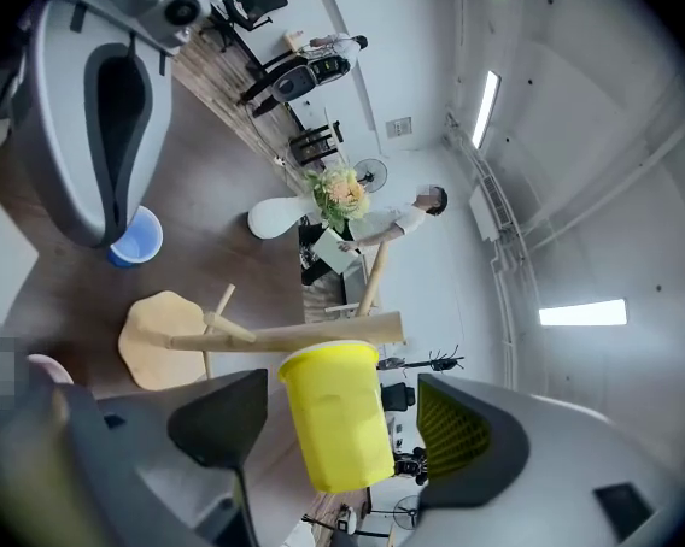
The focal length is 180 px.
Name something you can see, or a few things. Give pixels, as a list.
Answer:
- blue cup [135, 235]

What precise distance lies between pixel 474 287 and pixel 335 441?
140.56 inches

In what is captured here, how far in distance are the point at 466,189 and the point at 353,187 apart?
13.312ft

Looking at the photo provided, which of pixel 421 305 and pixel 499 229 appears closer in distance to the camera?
pixel 499 229

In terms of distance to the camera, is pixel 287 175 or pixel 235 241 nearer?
pixel 235 241

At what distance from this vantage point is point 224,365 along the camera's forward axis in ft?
0.966

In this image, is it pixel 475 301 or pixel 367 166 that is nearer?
pixel 475 301

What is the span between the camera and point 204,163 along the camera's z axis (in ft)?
1.068

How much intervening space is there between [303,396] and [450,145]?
520.8 cm

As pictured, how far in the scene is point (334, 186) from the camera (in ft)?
1.189

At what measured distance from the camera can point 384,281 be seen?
3.280 meters

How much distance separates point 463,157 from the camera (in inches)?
125.42

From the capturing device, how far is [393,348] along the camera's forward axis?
113.55 inches

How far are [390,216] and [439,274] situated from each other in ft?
7.030

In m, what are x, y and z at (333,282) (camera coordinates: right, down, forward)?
(-0.160, 0.161, 3.195)

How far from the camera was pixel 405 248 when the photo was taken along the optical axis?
3.302 m

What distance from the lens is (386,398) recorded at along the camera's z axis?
101.00 inches

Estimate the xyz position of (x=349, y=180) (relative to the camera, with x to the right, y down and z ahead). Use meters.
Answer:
(0.015, -0.211, 0.388)
